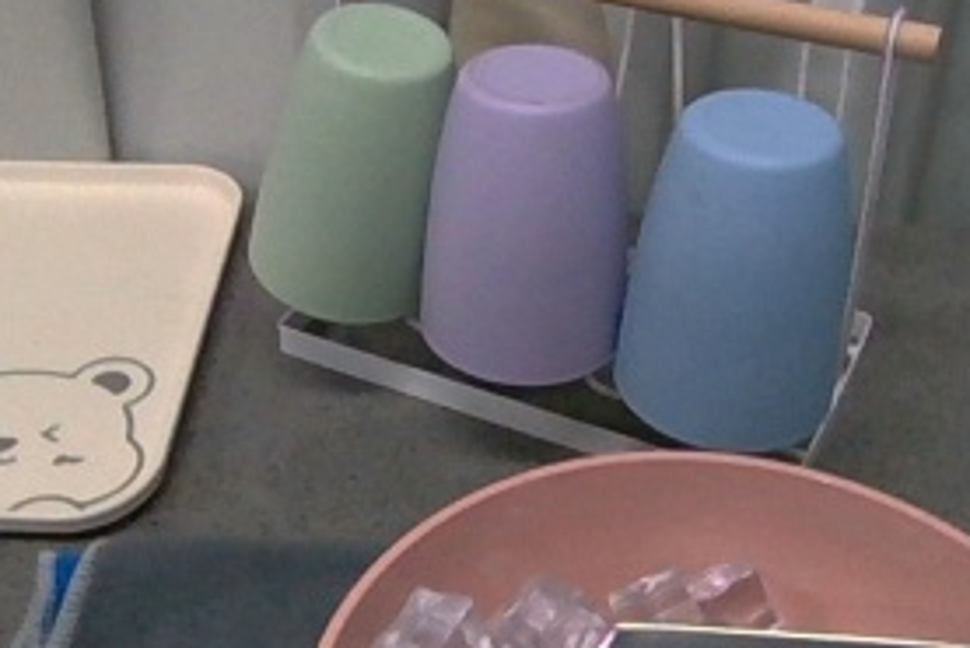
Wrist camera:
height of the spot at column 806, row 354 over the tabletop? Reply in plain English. It's 3.6 inches up.
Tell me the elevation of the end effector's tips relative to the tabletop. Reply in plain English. The tips are 11.3 inches up.
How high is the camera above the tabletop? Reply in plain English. It's 14.1 inches up.
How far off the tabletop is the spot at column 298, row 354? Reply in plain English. Its height is 0.0 inches.
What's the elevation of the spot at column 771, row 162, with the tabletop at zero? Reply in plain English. It's 6.3 inches up.
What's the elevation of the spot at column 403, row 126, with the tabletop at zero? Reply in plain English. Its height is 5.5 inches.
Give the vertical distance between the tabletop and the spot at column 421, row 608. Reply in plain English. Its height is 3.4 inches.
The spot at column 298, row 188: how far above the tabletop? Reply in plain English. It's 4.3 inches up.
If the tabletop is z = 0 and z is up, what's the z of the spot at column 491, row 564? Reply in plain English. Its height is 3.3 inches.
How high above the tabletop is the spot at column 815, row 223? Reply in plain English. It's 5.5 inches up.
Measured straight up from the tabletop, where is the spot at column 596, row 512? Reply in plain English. It's 3.4 inches up.
